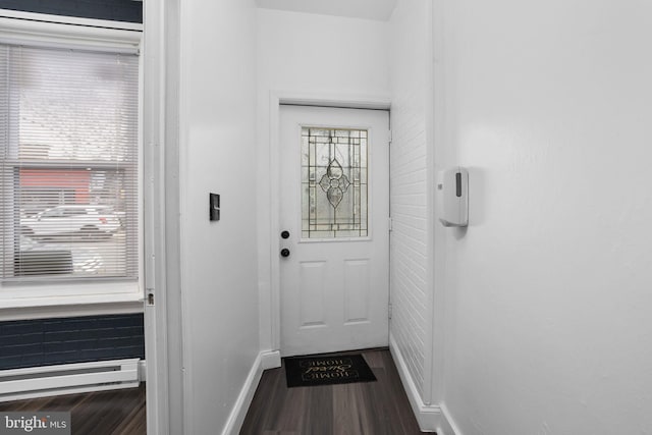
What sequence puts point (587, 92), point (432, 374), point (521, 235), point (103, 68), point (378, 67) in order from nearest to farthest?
point (587, 92) < point (521, 235) < point (432, 374) < point (103, 68) < point (378, 67)

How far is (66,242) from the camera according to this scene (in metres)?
1.95

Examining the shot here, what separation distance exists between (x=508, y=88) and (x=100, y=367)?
2.69 meters

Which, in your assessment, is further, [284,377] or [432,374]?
[284,377]

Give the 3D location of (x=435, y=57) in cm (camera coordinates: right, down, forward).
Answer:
(56, -82, 155)

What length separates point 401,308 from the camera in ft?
7.09

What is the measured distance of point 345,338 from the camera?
2.45 meters

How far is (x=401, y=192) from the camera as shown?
7.02 feet

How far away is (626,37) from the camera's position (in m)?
0.65

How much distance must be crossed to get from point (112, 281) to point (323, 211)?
1.53 m

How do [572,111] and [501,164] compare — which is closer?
[572,111]

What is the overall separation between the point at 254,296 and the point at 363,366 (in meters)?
0.95

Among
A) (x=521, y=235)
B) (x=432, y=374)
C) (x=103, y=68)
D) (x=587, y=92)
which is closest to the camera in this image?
(x=587, y=92)

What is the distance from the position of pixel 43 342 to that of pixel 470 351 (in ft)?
8.27

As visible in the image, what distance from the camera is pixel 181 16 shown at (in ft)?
3.45

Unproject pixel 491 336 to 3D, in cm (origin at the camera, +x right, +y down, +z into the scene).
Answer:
(63, 45, 115)

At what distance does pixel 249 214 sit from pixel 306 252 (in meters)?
0.60

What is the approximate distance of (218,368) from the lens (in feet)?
4.53

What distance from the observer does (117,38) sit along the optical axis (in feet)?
6.39

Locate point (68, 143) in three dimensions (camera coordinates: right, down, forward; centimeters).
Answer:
(-164, -47, 194)

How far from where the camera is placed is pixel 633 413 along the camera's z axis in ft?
2.11

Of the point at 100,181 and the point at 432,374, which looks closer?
the point at 432,374

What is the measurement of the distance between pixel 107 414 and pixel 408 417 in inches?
67.8
